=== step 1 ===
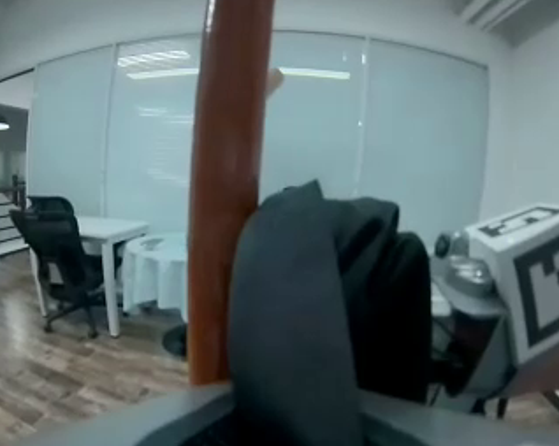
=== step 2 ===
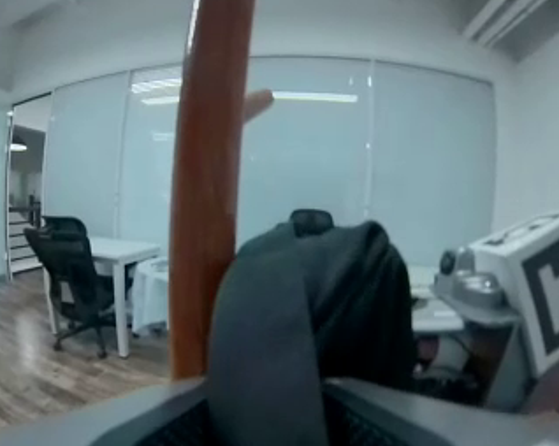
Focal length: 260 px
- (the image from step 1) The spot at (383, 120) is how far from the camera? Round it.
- 2.0m
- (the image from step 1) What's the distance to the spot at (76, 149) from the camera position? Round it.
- 2.2m
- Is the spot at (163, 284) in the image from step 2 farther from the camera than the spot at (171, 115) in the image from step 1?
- nope
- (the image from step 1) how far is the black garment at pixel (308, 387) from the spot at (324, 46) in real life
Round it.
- 2.5m
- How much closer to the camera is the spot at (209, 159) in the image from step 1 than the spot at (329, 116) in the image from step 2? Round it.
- 2.0m
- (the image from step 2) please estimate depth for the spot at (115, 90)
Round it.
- 2.3m
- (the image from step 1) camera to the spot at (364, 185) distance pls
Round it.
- 2.1m
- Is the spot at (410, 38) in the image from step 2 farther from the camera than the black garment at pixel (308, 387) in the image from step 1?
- yep
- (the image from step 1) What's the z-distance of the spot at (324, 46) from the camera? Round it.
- 2.0m
